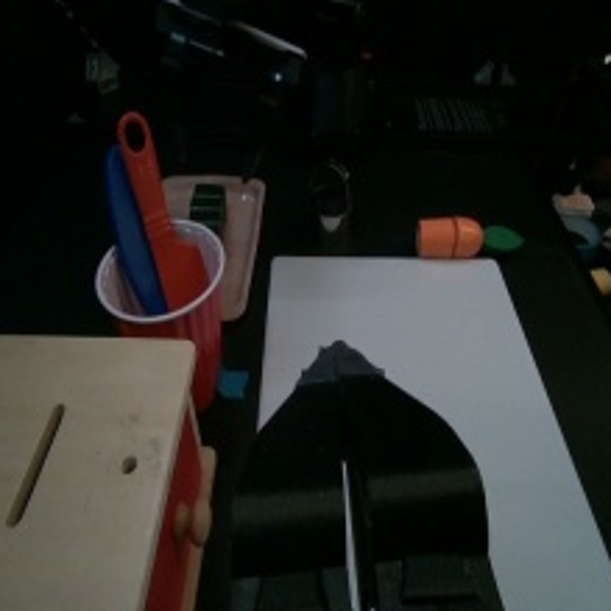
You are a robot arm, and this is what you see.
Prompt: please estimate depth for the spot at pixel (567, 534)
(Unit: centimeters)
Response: 30.7 cm.

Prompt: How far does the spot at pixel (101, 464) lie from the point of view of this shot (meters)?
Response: 0.236 m.

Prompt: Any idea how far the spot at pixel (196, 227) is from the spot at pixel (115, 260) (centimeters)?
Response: 6.9 cm.

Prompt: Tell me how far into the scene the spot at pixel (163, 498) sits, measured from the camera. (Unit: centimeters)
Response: 22.7 cm.

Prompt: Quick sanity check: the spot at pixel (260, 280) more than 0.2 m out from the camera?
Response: Yes.

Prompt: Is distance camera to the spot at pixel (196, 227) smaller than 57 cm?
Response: Yes.

